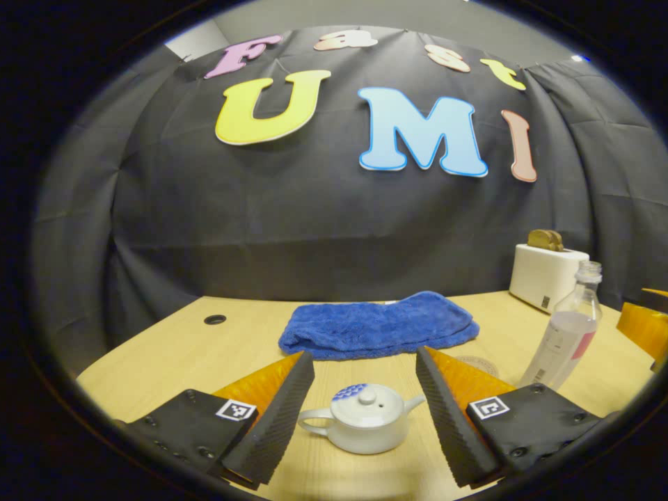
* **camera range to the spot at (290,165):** 55 centimeters
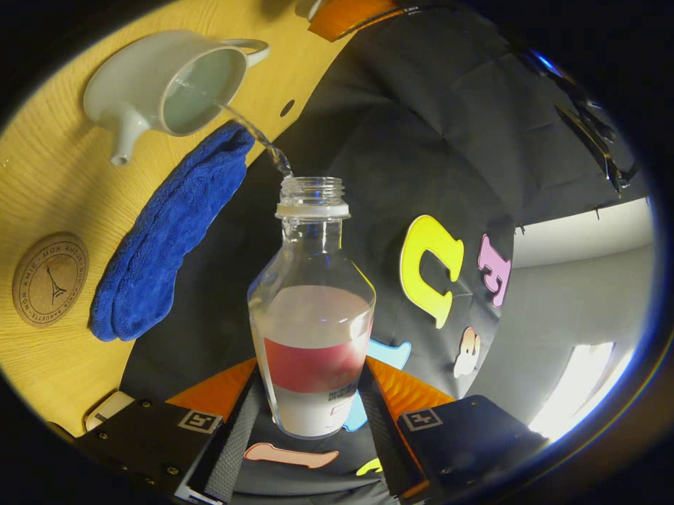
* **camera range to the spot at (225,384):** 9 centimeters
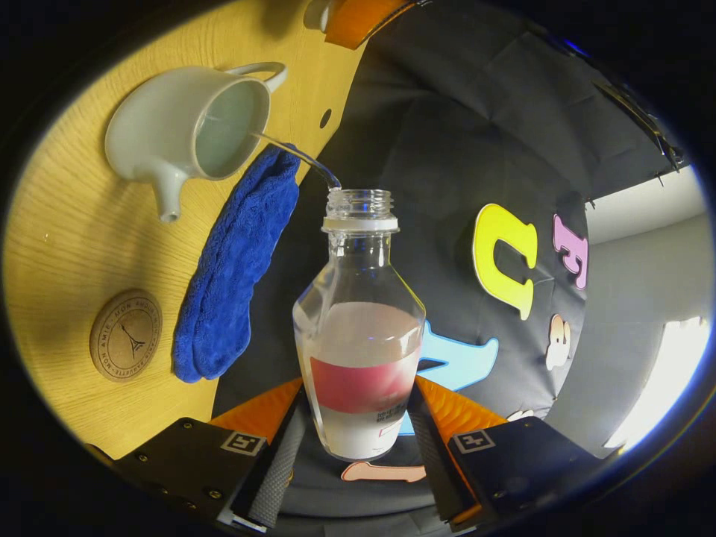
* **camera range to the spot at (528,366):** 58 centimeters
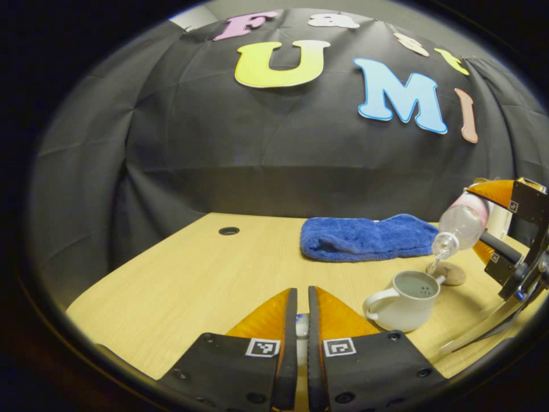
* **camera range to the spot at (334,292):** 24 centimeters
